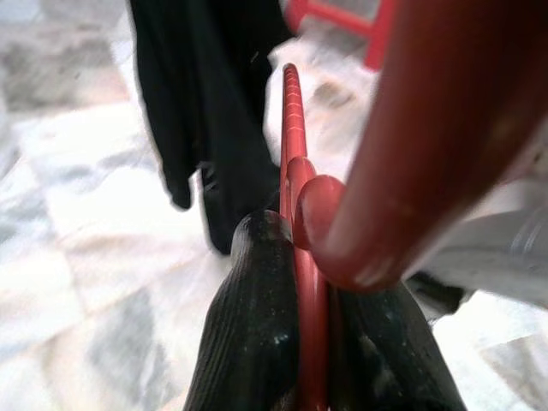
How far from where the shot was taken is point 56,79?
3.157 feet

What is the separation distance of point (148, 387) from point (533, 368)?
872 mm

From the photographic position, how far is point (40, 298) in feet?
2.501

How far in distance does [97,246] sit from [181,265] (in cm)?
20.6

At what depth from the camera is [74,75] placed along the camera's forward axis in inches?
38.24

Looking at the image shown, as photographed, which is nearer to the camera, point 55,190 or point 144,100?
point 144,100

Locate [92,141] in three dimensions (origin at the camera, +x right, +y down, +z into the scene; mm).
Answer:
(-490, -164, 905)

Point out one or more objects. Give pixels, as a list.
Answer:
- red wire (295, 171)

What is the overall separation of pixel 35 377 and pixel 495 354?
39.95 inches

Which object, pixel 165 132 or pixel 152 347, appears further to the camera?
pixel 152 347

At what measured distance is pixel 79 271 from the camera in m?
0.790

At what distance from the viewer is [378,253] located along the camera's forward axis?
0.239ft

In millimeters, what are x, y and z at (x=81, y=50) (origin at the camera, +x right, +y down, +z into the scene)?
(-575, -450, 1005)

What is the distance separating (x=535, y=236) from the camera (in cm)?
23.6

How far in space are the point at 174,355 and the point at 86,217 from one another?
38.9 centimetres

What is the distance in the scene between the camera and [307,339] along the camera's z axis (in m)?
0.069

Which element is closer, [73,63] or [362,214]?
[362,214]

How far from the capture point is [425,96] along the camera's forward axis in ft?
0.180
